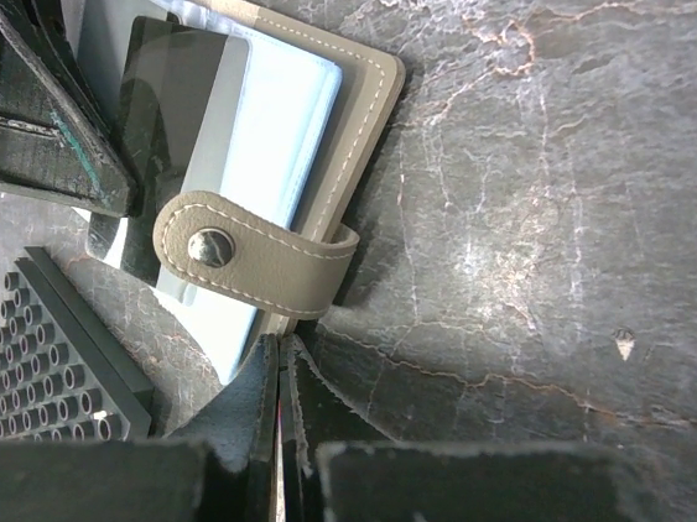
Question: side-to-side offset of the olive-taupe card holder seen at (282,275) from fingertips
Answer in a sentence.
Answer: The side offset from the fingertips to the olive-taupe card holder seen at (282,275) works out to 0.1 cm right.

